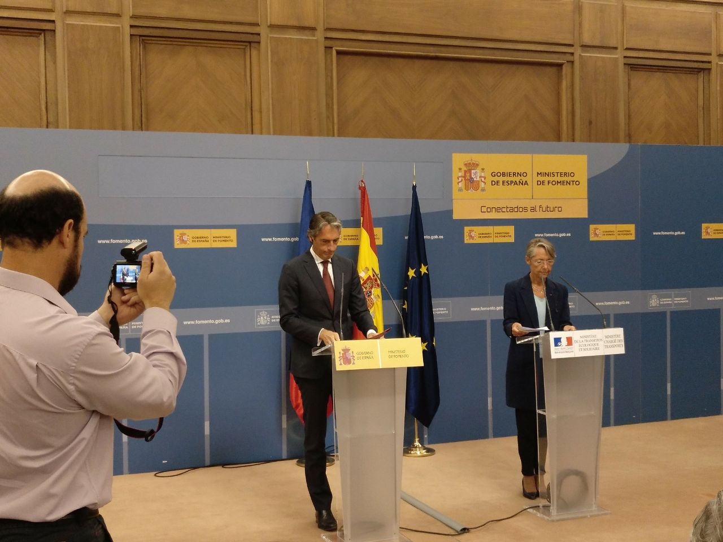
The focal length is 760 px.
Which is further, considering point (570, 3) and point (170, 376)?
point (570, 3)

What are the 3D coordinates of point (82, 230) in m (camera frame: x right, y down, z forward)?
(-0.56, -0.08, 1.52)

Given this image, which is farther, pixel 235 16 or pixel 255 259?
pixel 235 16

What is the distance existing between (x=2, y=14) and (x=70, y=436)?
5710mm

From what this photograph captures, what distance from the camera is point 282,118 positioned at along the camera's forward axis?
6.60 metres

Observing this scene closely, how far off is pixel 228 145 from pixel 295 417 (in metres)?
2.03

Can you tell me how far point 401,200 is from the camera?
588 centimetres

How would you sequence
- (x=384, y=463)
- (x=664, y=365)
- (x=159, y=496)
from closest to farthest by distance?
(x=384, y=463) → (x=159, y=496) → (x=664, y=365)

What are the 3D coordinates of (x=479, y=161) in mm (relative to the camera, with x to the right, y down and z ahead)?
(938, -875, 6066)

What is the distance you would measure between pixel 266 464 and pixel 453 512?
166 centimetres

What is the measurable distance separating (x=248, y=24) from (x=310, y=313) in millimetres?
3338

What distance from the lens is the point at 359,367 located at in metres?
3.66

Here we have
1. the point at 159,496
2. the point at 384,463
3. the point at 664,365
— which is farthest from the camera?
the point at 664,365

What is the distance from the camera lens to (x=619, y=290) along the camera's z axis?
6.41 metres

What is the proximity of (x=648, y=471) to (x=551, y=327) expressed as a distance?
136cm

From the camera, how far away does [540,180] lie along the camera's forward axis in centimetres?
623

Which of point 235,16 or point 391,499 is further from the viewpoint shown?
point 235,16

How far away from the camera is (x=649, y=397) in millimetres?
6504

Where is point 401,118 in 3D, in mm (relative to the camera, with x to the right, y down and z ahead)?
(376, -1416, 7082)

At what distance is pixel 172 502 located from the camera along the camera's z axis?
4.62 m

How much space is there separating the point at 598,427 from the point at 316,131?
12.0 ft

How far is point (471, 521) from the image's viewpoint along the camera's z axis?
4188 millimetres

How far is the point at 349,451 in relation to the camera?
3.76m
